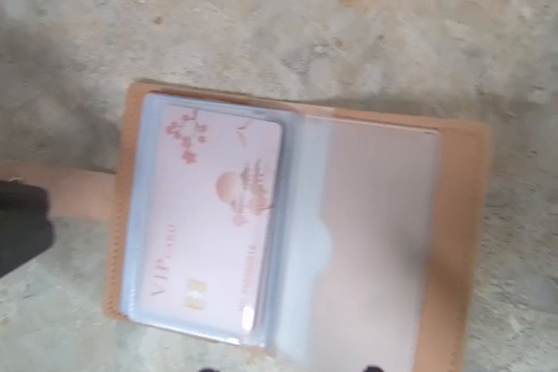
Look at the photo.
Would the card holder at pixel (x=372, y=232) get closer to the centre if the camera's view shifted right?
yes

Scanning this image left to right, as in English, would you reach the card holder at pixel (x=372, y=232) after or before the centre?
after

